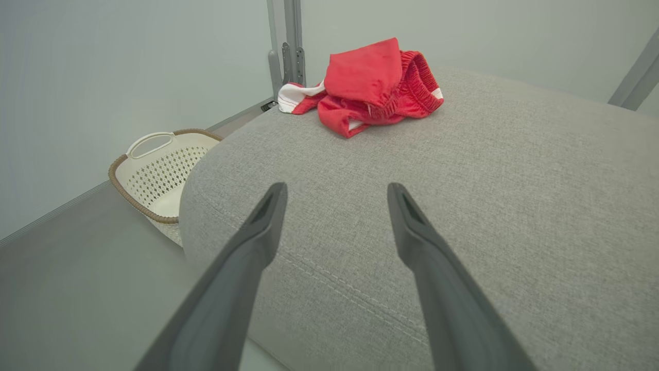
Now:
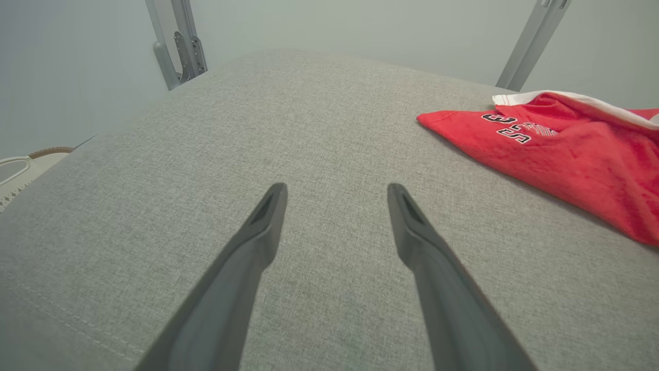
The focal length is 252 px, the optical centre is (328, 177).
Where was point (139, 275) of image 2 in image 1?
[328, 213]
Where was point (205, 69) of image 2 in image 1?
[303, 76]
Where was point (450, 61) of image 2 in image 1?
[557, 76]
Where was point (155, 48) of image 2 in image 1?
[269, 55]
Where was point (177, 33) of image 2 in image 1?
[285, 43]
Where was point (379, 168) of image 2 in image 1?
[517, 158]
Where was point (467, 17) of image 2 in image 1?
[580, 32]
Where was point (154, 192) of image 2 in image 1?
[328, 157]
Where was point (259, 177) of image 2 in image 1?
[410, 154]
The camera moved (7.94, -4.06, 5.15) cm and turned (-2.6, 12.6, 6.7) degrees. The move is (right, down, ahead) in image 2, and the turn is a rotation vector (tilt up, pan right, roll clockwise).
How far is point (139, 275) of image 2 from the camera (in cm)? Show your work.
Same point in image 1: (328, 213)
Lens distortion: small
Without the rotation = (328, 213) rotated by (2.6, -12.6, -6.7) degrees = (276, 205)
Disparity in x = 276 - 139 = 137 px
Pixels from centre = 276 - 328 = -52 px
Depth = (focal length * move right - pixels from centre * move ahead) / disparity = (252 * 7.94 - (-52) * 5.15) / 137 = (2000.88 - (-267.8)) / 137 = 2268.68 / 137 = 16.6 cm
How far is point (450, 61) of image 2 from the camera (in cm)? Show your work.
Same point in image 1: (557, 76)
Lens distortion: too large to triangulate
Depth by eye ≈ 67.1 cm
